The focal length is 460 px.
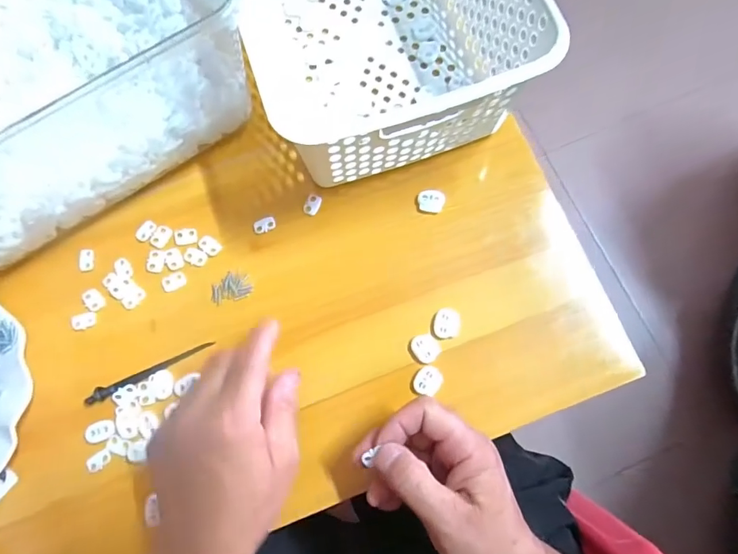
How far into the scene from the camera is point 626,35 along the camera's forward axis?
1400mm

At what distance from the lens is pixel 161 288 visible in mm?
386

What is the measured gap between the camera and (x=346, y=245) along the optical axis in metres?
0.398

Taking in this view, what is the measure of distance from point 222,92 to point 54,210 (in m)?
0.159

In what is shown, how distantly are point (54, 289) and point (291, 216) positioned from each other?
0.683ft

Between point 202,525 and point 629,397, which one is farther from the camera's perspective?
point 629,397

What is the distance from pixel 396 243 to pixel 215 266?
0.508 feet

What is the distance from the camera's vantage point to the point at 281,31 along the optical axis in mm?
441

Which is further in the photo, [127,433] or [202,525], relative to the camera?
[127,433]

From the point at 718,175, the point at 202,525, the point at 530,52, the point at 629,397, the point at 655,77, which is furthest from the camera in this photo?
the point at 655,77

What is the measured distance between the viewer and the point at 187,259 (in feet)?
1.282

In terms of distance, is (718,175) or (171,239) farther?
(718,175)

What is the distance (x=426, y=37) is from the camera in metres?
0.431

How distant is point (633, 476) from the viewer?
2.859 ft

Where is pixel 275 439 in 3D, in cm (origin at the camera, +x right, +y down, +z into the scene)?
(-5.9, 10.3, 29.0)

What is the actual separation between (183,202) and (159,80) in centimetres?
10.1

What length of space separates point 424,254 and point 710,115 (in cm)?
113.8

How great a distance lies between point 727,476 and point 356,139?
885 mm

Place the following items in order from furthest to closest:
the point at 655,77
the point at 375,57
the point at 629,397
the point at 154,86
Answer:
the point at 655,77 → the point at 629,397 → the point at 375,57 → the point at 154,86

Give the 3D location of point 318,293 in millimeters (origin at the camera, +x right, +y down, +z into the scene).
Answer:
(-42, 14, 386)

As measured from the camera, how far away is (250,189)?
40.8 centimetres

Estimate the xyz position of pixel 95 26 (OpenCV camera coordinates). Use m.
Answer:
(-0.239, -0.219, 0.401)

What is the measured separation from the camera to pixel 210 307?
381 mm
